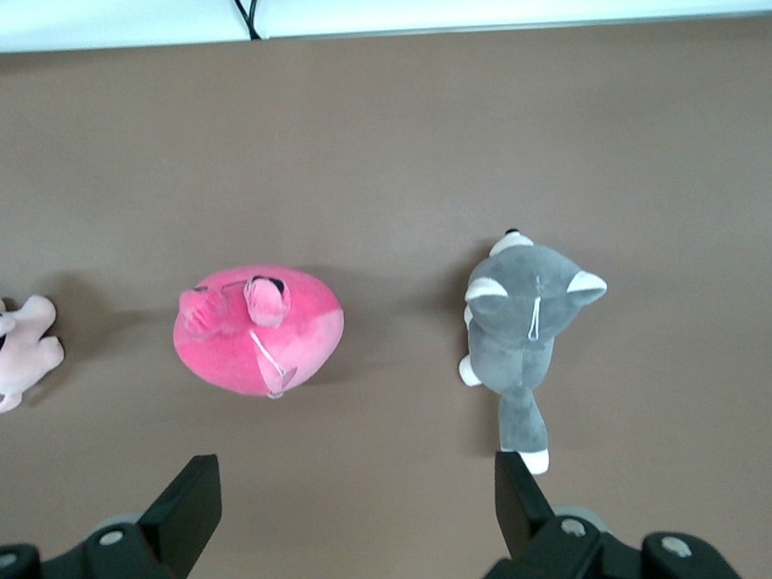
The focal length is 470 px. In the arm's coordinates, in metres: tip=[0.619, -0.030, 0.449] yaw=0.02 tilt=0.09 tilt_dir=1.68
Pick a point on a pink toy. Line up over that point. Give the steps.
Pink toy: pixel (259, 329)
Where the gripper would land: (380, 325)
Gap right in the image ≈ -0.118 m
Gap up in the image ≈ 0.014 m
Image right, in the arm's axes = (cos(yaw), sin(yaw)) = (cos(0.02), sin(0.02)) = (1.000, 0.020)
Image up, in the arm's axes = (-sin(yaw), cos(yaw)) = (-0.020, 1.000)
Move = gap right · image right + gap up · image up = -0.118 · (1.000, 0.020) + 0.014 · (-0.020, 1.000) = (-0.118, 0.012) m
Target = tip + move = (0.619, -0.030) + (-0.118, 0.012) = (0.501, -0.018) m
Length of the move = √((-0.118)² + 0.012²) = 0.119 m
Lined up before the move (within 0.02 m)? 0.119 ≥ 0.02, so no
